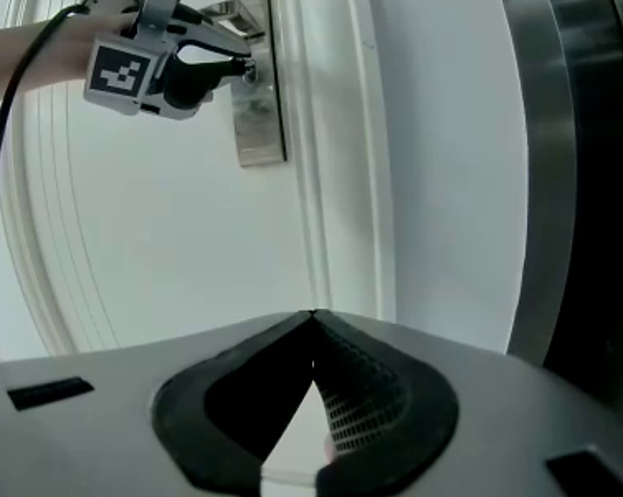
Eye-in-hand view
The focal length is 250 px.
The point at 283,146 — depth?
30.2 cm.

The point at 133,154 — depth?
35.6 cm.

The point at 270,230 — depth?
34.9 cm.

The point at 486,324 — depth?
31.0 cm.

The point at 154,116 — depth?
32.5 cm.

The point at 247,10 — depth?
22.0 cm.

